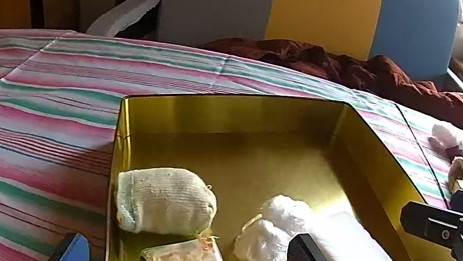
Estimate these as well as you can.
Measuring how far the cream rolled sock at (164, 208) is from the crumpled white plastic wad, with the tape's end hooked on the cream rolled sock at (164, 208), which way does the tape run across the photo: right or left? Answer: right
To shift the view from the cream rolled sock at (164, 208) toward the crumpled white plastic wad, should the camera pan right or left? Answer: right
